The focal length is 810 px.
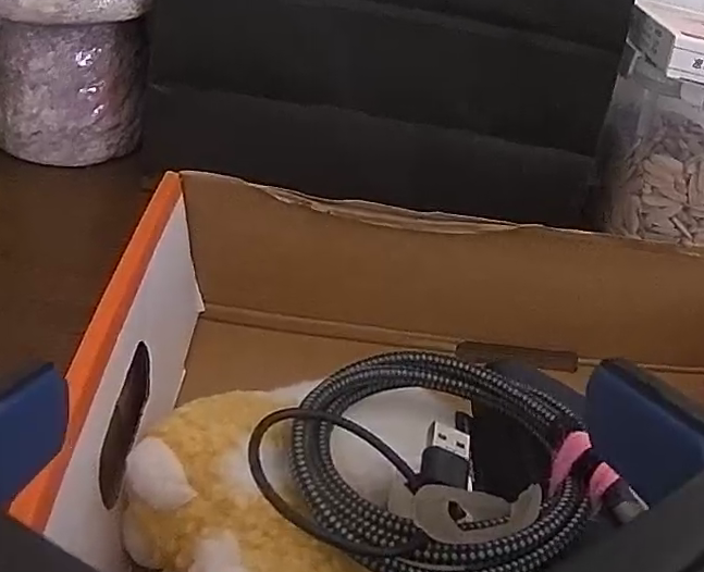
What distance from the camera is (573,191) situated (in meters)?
0.447

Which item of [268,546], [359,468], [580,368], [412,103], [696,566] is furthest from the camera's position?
[412,103]

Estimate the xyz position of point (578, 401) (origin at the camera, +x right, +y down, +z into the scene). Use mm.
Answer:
(76, 40, 267)

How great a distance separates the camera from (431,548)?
194mm

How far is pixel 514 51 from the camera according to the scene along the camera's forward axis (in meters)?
0.410

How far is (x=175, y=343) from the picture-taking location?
31.5 centimetres

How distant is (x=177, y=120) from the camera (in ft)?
1.451

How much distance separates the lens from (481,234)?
0.335 metres

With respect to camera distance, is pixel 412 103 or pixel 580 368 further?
pixel 412 103

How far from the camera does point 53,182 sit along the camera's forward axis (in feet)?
1.468

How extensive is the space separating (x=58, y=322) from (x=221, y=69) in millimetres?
169

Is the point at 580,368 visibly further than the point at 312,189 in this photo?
No

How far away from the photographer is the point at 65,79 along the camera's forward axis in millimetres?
435

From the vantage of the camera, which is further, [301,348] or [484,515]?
[301,348]

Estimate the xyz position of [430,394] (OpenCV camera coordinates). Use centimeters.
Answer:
(2.5, 3.6, 26.4)

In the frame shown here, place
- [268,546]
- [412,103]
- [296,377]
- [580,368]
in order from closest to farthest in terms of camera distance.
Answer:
[268,546] < [296,377] < [580,368] < [412,103]

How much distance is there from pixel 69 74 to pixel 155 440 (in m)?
0.290

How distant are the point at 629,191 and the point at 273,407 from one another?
0.293 m

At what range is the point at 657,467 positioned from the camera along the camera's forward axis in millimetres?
112

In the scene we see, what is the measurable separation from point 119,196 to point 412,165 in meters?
0.167

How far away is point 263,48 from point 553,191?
0.590 ft

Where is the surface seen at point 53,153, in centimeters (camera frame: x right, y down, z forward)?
(-17.7, -7.5, 45.6)

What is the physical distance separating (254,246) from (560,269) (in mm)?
132
